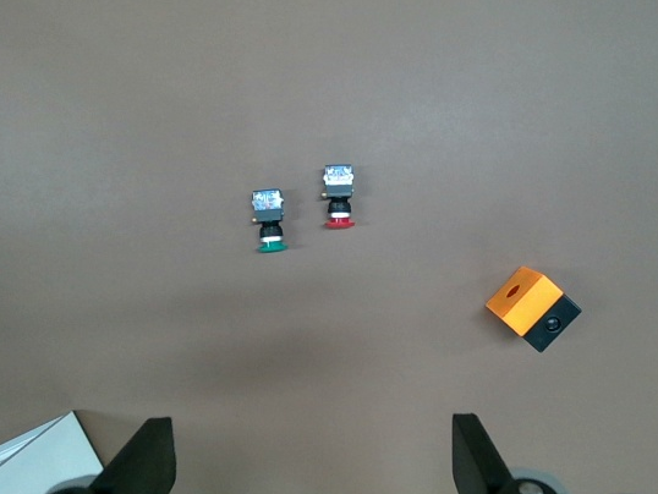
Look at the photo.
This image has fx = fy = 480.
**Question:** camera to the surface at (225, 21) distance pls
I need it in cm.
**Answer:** 60.1

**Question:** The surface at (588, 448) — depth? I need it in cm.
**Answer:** 64.2

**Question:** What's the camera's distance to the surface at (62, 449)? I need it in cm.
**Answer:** 61.8

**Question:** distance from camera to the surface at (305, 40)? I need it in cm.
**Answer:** 59.9

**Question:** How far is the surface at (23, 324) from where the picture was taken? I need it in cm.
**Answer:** 66.5

